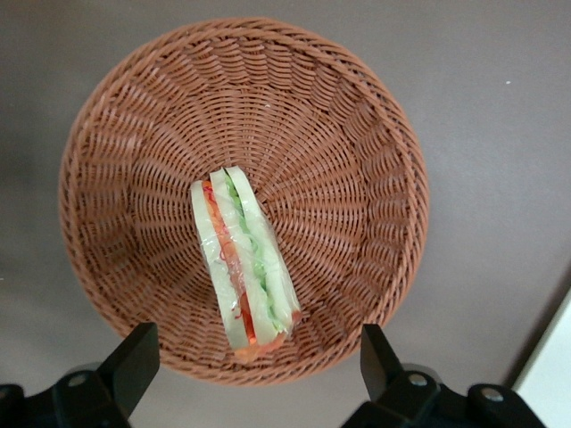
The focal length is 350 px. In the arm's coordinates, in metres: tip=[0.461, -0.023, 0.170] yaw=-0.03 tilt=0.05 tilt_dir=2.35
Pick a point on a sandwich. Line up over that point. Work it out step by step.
Sandwich: pixel (243, 263)
Where the gripper would land: (272, 285)
Error right in the picture ≈ -0.021 m
Error up in the picture ≈ 0.011 m
Picture right, in the arm's axes = (cos(yaw), sin(yaw)) = (cos(-0.03), sin(-0.03)) = (1.000, -0.030)
Picture up, in the arm's axes = (-sin(yaw), cos(yaw)) = (0.030, 1.000)
Move = error right * picture right + error up * picture up = -0.021 * (1.000, -0.030) + 0.011 * (0.030, 1.000) = (-0.021, 0.012) m
Goal = tip + move = (0.461, -0.023) + (-0.021, 0.012) = (0.440, -0.011) m
Length of the move = sqrt((-0.021)^2 + 0.012^2) = 0.024 m
Lined up already (within 0.02 m)? 0.024 >= 0.02, so no
